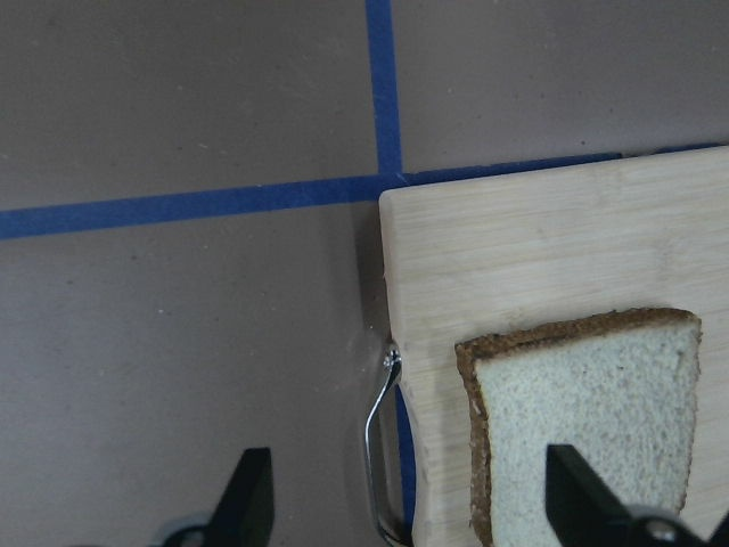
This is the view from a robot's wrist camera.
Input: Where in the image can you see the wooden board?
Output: [546, 239]
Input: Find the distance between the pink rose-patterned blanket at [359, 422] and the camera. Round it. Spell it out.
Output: no pink rose-patterned blanket in view
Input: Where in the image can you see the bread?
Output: [587, 429]
